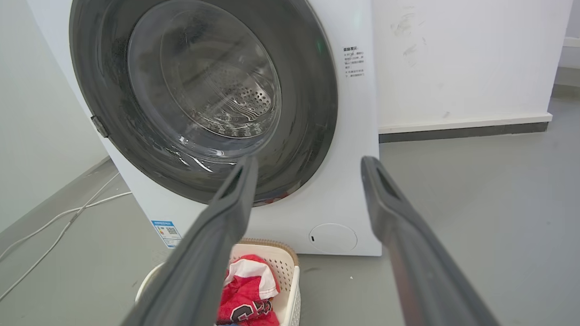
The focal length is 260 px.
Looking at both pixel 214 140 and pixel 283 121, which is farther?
pixel 214 140

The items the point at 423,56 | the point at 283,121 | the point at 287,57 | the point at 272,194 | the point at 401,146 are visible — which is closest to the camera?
the point at 287,57

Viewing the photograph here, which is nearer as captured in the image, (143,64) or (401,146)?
(143,64)

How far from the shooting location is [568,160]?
2.562ft

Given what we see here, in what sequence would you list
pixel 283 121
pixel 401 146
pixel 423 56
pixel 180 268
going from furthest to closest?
pixel 401 146 → pixel 423 56 → pixel 283 121 → pixel 180 268

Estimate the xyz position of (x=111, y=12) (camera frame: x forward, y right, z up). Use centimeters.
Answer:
(42.3, -29.2, 24.8)

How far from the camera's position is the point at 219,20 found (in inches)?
16.85

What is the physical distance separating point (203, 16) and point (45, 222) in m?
1.21

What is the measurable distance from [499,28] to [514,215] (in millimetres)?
600

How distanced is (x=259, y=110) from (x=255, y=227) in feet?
0.96

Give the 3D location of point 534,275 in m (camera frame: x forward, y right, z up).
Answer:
(0.540, 0.535, -0.248)

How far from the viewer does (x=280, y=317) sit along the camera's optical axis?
588 millimetres

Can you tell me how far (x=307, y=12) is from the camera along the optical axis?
34.1 cm

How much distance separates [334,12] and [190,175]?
0.42 metres

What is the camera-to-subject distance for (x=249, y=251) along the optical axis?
613 millimetres

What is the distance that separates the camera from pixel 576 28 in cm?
97.5

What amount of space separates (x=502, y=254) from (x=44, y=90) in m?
1.67

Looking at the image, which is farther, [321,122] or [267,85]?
[267,85]

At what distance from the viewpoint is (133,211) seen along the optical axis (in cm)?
105.4

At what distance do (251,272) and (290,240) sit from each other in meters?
0.12

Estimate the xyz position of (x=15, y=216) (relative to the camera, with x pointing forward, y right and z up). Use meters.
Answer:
(1.008, -1.037, -0.202)

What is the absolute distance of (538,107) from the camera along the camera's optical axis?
895 millimetres

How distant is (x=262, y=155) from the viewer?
20.10 inches
